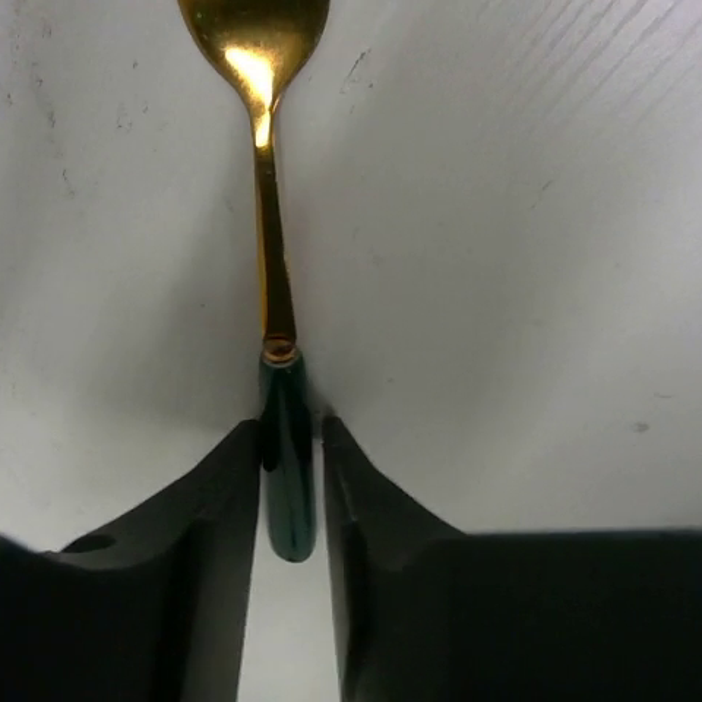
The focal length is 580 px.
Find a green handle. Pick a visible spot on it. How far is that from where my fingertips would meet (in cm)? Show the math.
Where the fingertips would meet: at (291, 430), depth ≈ 14.9 cm
Green handle: at (284, 388), depth ≈ 13.0 cm
Ahead = object depth - fingertip depth = 13.0 - 14.9 = -1.9 cm
Right of the fingertips ≈ -0.1 cm
Down from the fingertips ≈ -1.2 cm
Straight-line distance = √(ahead² + right² + down²) = √((-1.9)² + (-0.1)² + (-1.2)²) = 2.2 cm
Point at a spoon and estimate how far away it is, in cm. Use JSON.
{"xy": [258, 43], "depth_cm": 8.7}
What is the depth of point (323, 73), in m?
0.09
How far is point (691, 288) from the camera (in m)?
0.11
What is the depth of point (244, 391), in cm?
14.1
